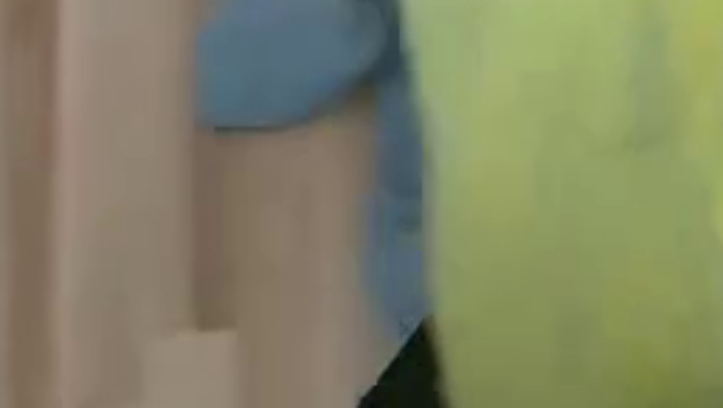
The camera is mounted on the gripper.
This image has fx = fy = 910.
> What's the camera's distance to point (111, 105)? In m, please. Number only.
0.464
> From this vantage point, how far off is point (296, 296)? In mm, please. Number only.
437
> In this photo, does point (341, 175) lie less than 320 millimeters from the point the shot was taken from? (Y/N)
N
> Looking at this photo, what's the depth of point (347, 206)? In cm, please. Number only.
44.3
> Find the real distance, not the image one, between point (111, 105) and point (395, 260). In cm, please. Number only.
16.5
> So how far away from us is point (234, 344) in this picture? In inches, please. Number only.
17.1
